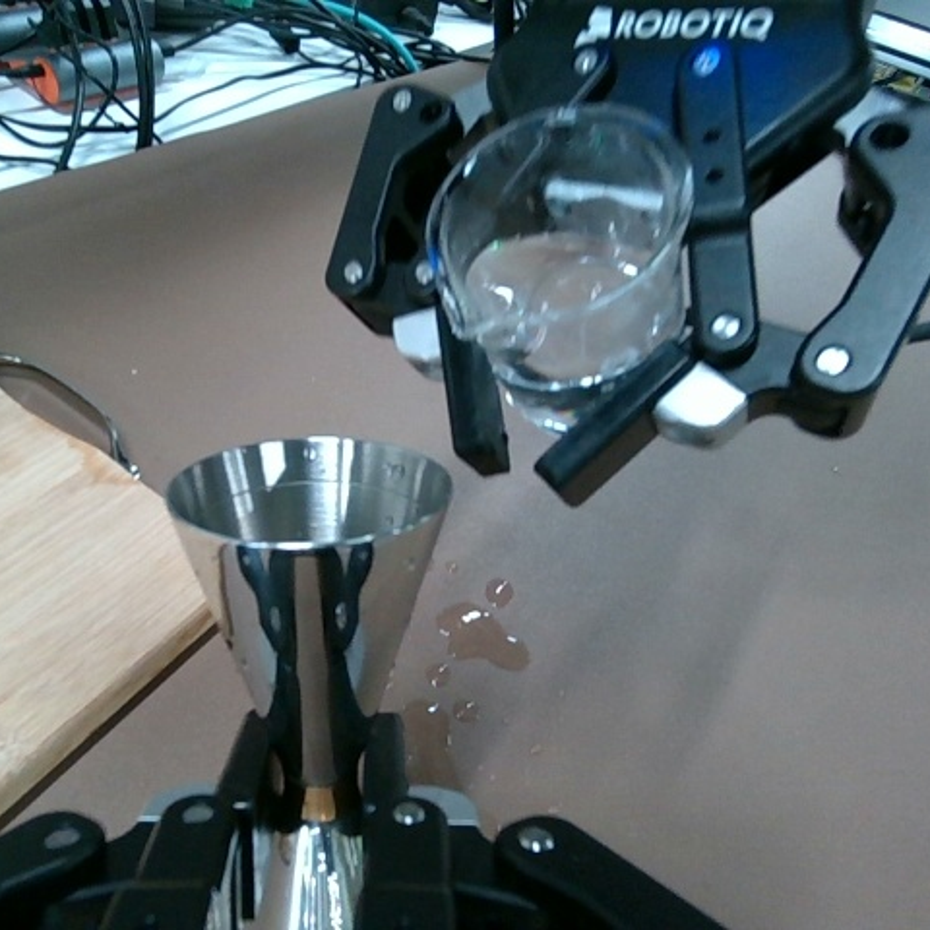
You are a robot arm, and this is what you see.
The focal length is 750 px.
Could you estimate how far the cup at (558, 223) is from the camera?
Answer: about 15.2 centimetres
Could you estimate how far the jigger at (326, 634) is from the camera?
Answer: about 11.4 centimetres
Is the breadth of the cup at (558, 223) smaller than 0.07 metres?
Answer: yes
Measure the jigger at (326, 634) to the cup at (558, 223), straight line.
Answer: about 9.5 centimetres
